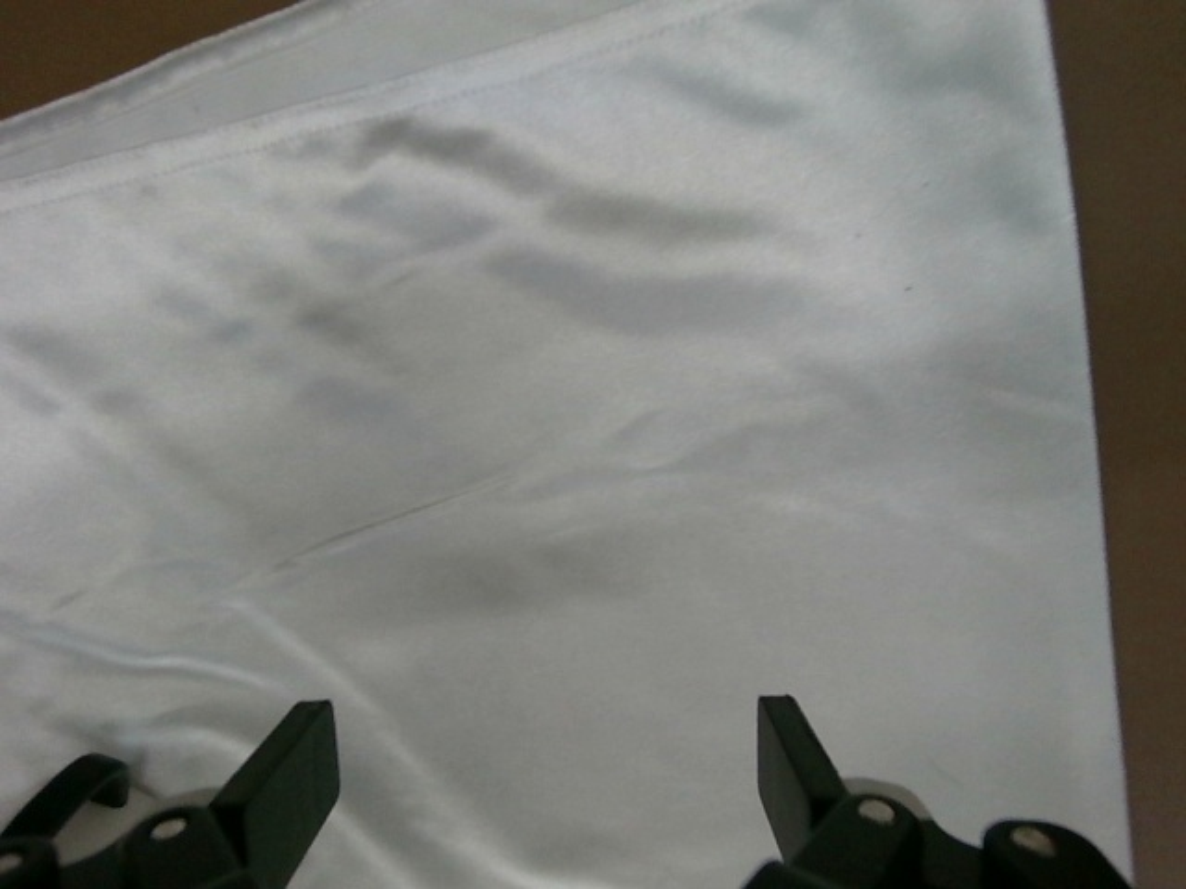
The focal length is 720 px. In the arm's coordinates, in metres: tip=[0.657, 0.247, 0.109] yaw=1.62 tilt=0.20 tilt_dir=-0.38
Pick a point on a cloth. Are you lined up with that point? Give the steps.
Cloth: pixel (610, 463)
Going straight down, the gripper lands at: (588, 522)
Error right in the picture ≈ 0.008 m
Error up in the picture ≈ 0.024 m
Picture right, in the arm's axes = (cos(yaw), sin(yaw)) = (cos(1.62), sin(1.62)) = (-0.049, 0.999)
Picture up, in the arm's axes = (-sin(yaw), cos(yaw)) = (-0.999, -0.049)
Move = error right · picture right + error up · picture up = 0.008 · (-0.049, 0.999) + 0.024 · (-0.999, -0.049) = (-0.024, 0.007) m
New position = tip + move = (0.657, 0.247) + (-0.024, 0.007) = (0.633, 0.254) m
Length of the move = √((-0.024)² + 0.007²) = 0.025 m
Lined up (within 0.02 m)? 0.025 ≥ 0.02, so no
